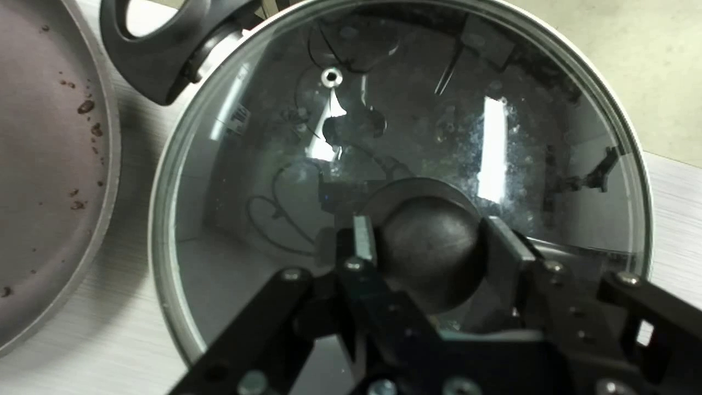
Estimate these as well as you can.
the point at [65, 104] vs the point at [372, 141] farther: The point at [65, 104].
the point at [680, 350] / the point at [372, 141] distance: 15.4 cm.
Distance (the point at [159, 137], the point at [35, 85]): 9.6 cm.
camera distance difference the point at [35, 85] vs the point at [591, 361]: 22.0 cm.
the point at [65, 104] to the point at [591, 361] straight line: 35.7 cm.
lens-to-point at [136, 197] distance: 30.8 cm.
the point at [680, 350] depth value: 9.9 cm.
